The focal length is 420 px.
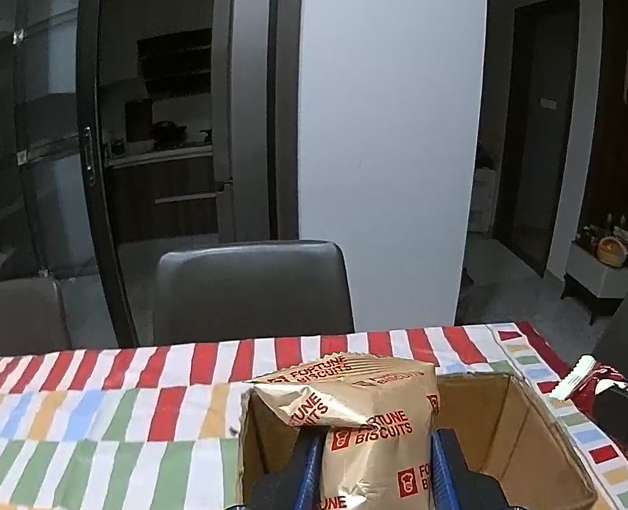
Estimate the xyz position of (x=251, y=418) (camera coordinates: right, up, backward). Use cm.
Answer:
(-5.2, -12.6, -30.4)

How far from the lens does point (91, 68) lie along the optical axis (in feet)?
4.081

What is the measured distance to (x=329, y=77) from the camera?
1233 mm

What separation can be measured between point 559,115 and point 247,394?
3025 mm

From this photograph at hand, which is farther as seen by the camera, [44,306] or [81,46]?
[81,46]

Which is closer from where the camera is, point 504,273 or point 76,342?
point 76,342

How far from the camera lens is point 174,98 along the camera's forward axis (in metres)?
3.351

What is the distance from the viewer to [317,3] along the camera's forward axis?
3.745 ft

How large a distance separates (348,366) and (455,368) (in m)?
0.501

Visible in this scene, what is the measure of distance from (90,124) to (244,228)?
74.7 cm

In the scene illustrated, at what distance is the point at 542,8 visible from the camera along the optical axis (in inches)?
95.42

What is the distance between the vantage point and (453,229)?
1.431 metres

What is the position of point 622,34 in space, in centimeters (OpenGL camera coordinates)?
(172.4, 146.5, -172.2)

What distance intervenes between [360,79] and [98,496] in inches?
49.46

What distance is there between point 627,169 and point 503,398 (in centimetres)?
256.7

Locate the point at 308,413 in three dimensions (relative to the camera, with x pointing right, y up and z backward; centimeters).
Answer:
(-0.2, -4.2, -10.4)

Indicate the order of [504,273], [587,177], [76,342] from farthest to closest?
[504,273] > [587,177] > [76,342]

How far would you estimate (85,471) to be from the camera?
400mm

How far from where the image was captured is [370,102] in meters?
1.265

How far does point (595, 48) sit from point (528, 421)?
8.655 ft

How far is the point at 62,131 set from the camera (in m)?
1.348

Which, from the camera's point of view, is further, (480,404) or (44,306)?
(44,306)

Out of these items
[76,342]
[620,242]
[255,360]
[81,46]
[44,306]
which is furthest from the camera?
[620,242]
